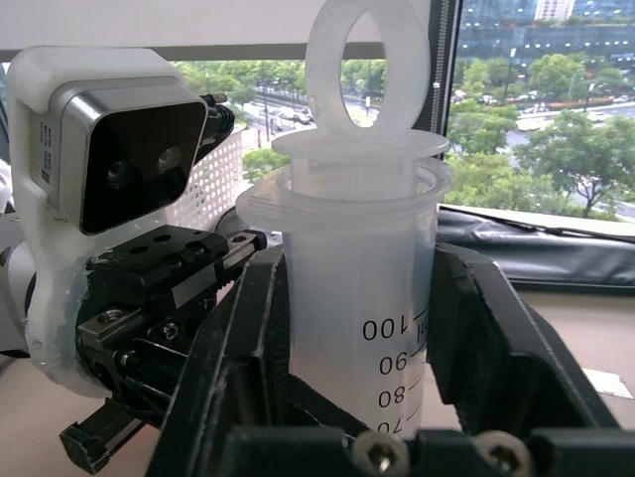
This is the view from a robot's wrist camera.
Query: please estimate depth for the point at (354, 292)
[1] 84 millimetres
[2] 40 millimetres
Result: [1] 84 millimetres
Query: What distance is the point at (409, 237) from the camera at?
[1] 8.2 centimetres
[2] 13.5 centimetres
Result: [1] 8.2 centimetres
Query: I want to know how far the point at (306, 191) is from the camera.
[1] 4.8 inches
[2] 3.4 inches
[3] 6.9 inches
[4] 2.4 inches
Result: [2] 3.4 inches
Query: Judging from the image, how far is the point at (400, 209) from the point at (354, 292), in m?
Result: 0.020 metres.
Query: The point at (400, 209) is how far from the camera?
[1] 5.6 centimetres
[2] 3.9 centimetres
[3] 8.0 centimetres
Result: [3] 8.0 centimetres
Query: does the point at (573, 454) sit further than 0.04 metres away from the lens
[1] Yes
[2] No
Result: [1] Yes
